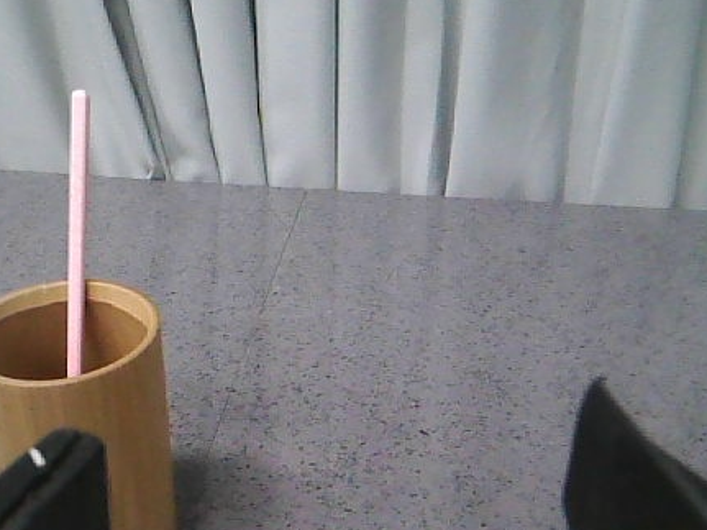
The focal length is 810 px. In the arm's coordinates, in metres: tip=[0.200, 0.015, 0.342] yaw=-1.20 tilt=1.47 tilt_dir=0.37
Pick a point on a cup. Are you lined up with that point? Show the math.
Cup: pixel (13, 340)
Going straight down, the gripper lands: below the image
Error right in the image: about -0.144 m
Error up in the image: about 0.225 m
Image right, in the arm's axes = (cos(yaw), sin(yaw)) = (cos(-1.20), sin(-1.20)) = (0.362, -0.932)
Image up, in the arm's axes = (-sin(yaw), cos(yaw)) = (0.932, 0.362)
Move = error right * image right + error up * image up = -0.144 * (0.362, -0.932) + 0.225 * (0.932, 0.362) = (0.158, 0.216) m
New position = tip + move = (0.200, 0.015) + (0.158, 0.216) = (0.358, 0.231) m
Distance to move = sqrt(0.158^2 + 0.216^2) = 0.268 m
Lined up (within 0.02 m)? 0.268 >= 0.02, so no
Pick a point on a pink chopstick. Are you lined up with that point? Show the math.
Pink chopstick: pixel (79, 102)
Going straight down, the gripper lands: below the image
Error right in the image: about -0.112 m
Error up in the image: about 0.275 m
Image right, in the arm's axes = (cos(yaw), sin(yaw)) = (cos(-1.20), sin(-1.20)) = (0.362, -0.932)
Image up, in the arm's axes = (-sin(yaw), cos(yaw)) = (0.932, 0.362)
Move = error right * image right + error up * image up = -0.112 * (0.362, -0.932) + 0.275 * (0.932, 0.362) = (0.216, 0.204) m
New position = tip + move = (0.200, 0.015) + (0.216, 0.204) = (0.416, 0.219) m
Distance to move = sqrt(0.216^2 + 0.204^2) = 0.297 m
Lined up (within 0.02 m)? 0.297 >= 0.02, so no
